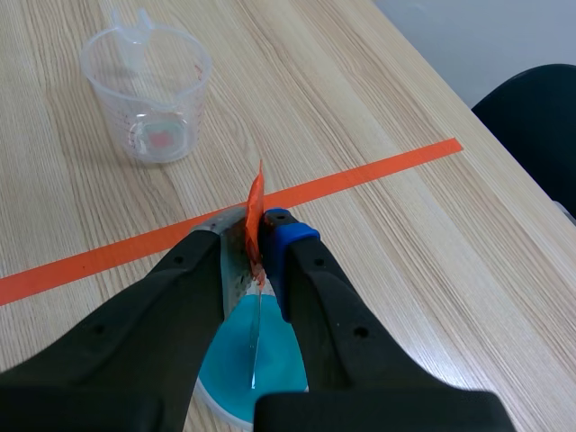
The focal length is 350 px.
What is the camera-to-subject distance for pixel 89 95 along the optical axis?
34.5 cm

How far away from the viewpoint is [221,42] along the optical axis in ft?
1.41

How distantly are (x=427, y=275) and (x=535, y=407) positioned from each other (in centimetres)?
13.4

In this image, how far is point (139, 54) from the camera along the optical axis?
30.6 cm

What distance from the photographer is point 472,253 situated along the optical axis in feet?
1.16

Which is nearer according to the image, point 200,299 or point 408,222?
point 200,299

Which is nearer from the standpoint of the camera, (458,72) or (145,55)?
(145,55)

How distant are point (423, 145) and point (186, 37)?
0.28 meters

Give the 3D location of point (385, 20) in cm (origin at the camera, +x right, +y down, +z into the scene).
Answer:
(14.1, -29.7, 53.4)

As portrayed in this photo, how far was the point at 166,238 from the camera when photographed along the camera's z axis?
291mm

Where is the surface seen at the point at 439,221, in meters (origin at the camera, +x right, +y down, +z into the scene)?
(0.151, 0.008, 0.363)

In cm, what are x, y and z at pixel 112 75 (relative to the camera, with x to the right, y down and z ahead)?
(-15.5, -11.9, 29.9)

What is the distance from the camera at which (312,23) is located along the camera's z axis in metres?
0.49

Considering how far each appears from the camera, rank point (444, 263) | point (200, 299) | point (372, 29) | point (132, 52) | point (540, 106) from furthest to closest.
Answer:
point (372, 29)
point (540, 106)
point (444, 263)
point (132, 52)
point (200, 299)

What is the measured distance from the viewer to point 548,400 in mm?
294

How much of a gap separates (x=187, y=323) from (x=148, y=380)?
0.061 ft

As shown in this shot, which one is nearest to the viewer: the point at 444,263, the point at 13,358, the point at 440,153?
the point at 13,358

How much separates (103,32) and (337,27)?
1.095 feet

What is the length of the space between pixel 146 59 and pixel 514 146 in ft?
1.60

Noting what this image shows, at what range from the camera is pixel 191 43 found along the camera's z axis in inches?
11.42

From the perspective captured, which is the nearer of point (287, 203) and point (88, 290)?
point (88, 290)

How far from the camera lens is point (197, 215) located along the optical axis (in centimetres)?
30.7

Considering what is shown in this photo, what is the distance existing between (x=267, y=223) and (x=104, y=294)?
203 millimetres
